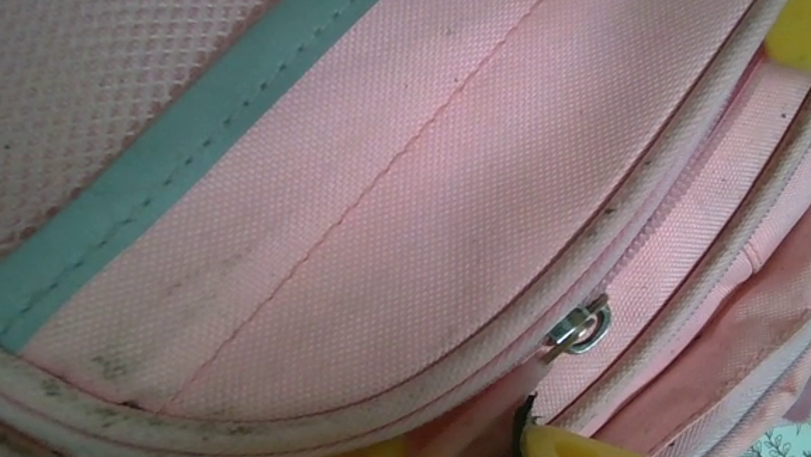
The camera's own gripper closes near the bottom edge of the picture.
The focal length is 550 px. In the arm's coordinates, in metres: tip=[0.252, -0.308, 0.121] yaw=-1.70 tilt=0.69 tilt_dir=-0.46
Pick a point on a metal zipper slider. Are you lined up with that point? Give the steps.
Metal zipper slider: at (584, 328)
Going straight down, the gripper lands at: (465, 450)
Gap right in the image ≈ 0.018 m
Gap up in the image ≈ 0.020 m
Image right, in the arm's axes = (cos(yaw), sin(yaw)) = (cos(-1.70), sin(-1.70)) = (-0.129, -0.992)
Image up, in the arm's axes = (-sin(yaw), cos(yaw)) = (0.992, -0.129)
Move = gap right * image right + gap up * image up = 0.018 * (-0.129, -0.992) + 0.020 * (0.992, -0.129) = (0.018, -0.020) m
Target = tip + move = (0.252, -0.308) + (0.018, -0.020) = (0.270, -0.328) m
Length of the move = sqrt(0.018^2 + (-0.020)^2) = 0.027 m
Lined up (within 0.02 m)? 0.027 >= 0.02, so no
